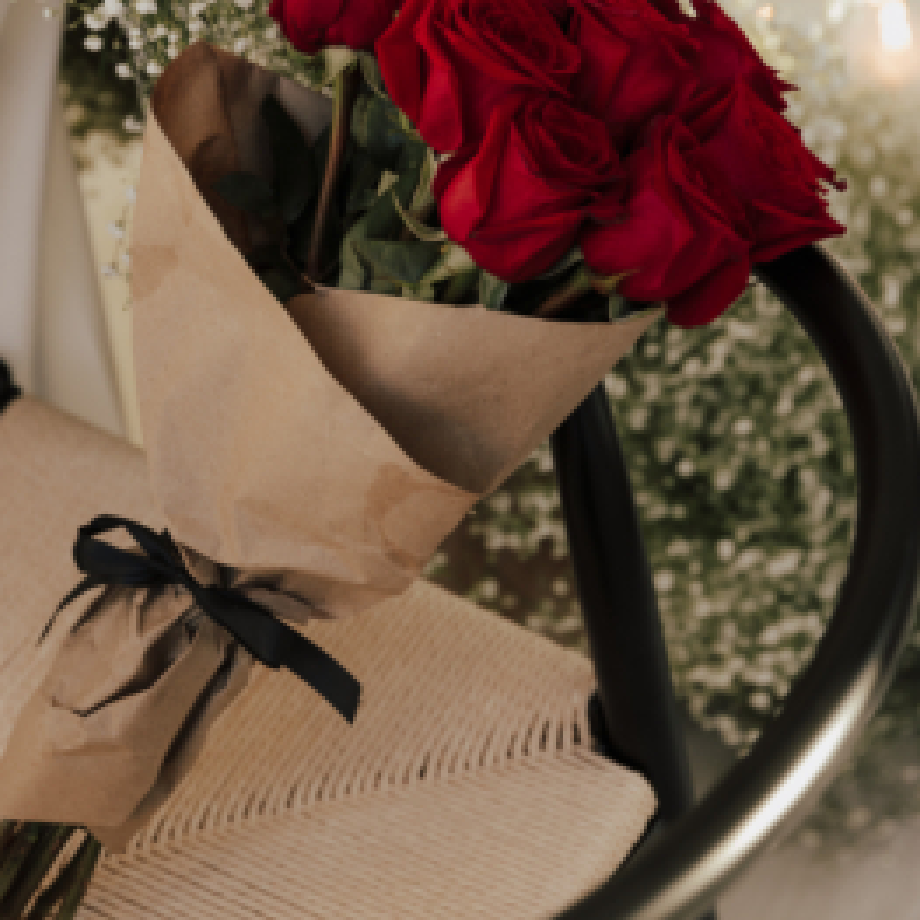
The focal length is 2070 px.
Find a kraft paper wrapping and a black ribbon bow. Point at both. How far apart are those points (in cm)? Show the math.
Kraft paper wrapping: at (267, 453), depth ≈ 71.6 cm
Black ribbon bow: at (208, 599), depth ≈ 77.0 cm
Gap across the image ≈ 6.4 cm
Depth gap = 77.0 - 71.6 = 5.4 cm
Straight-line distance = √(gap across the image² + depth gap²) = √(6.4² + 5.4²) = 8.4 cm
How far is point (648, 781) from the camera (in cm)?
92.3
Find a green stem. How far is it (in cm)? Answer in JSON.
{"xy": [334, 166], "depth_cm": 73.9}
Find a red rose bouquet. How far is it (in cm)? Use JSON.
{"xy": [376, 323], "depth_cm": 69.2}
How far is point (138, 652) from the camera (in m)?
0.785
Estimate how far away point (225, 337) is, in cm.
72.4
